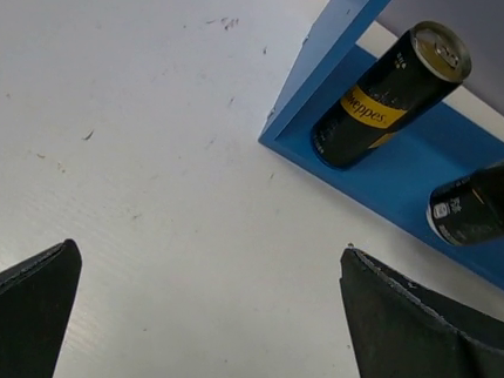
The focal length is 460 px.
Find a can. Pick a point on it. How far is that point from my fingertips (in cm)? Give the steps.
Where the fingertips would meet: pixel (208, 257), depth ≈ 14.9 cm
Can: pixel (428, 63), depth ≈ 32.2 cm
Ahead = object depth - fingertip depth = 32.2 - 14.9 = 17.3 cm
Right of the fingertips ≈ 14.8 cm
Down from the fingertips ≈ -11.5 cm
Total distance = √(ahead² + right² + down²) = √(17.3² + 14.8² + (-11.5)²) = 25.5 cm
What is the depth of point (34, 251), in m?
0.324
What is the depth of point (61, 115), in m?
0.376
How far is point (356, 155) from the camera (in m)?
0.419
